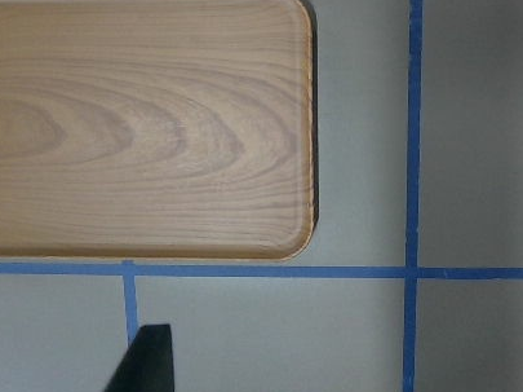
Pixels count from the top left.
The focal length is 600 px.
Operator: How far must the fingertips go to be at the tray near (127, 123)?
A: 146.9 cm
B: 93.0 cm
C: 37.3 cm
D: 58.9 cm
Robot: C
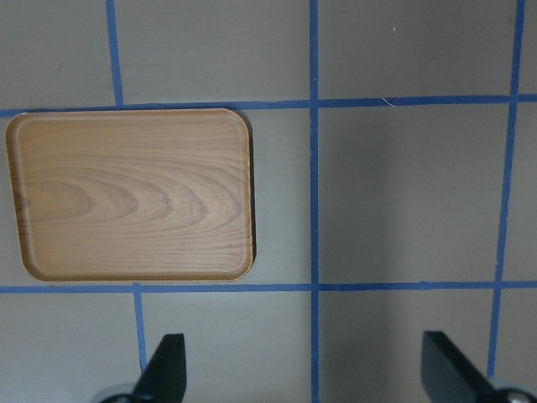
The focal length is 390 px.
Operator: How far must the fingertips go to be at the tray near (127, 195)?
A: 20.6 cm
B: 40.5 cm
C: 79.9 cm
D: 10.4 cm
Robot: B
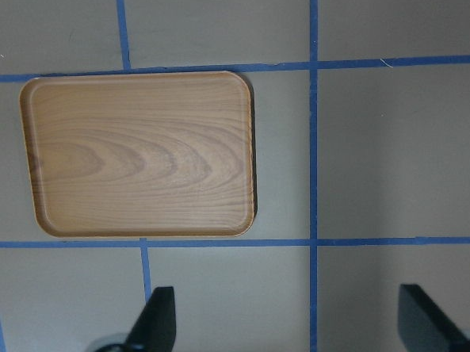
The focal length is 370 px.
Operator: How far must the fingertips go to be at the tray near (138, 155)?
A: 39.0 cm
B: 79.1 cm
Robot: A
